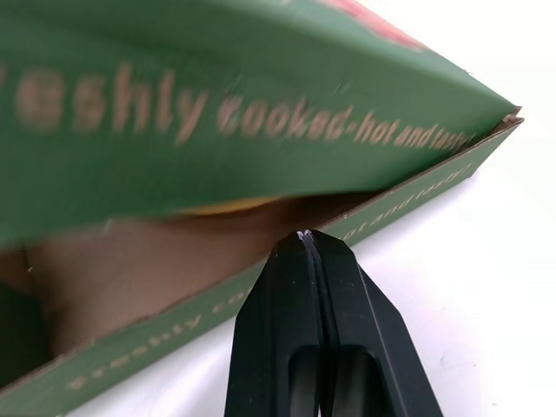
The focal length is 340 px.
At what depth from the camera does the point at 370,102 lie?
7.8 cm

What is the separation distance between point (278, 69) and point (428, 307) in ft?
0.400

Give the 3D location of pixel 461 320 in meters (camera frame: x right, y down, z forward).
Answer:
(0.074, 0.046, 0.139)

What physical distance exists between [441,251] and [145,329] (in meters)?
0.128

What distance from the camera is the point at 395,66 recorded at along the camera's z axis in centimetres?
7.5

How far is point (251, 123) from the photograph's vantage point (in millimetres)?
64

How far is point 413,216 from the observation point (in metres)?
0.165

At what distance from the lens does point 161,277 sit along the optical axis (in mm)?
147

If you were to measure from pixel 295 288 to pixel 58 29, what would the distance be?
0.056 m

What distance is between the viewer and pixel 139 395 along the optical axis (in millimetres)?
121

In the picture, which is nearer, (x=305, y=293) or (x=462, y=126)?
(x=305, y=293)

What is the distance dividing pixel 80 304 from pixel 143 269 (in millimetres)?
29

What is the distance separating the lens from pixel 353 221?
4.54 inches

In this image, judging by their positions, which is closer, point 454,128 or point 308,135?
point 308,135

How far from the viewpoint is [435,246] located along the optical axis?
15.7 cm

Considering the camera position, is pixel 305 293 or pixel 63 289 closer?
pixel 305 293

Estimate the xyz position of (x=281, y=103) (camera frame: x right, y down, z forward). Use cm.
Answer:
(0.0, -2.0, 6.4)

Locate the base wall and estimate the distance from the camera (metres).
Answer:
(382, 209), 0.129 metres
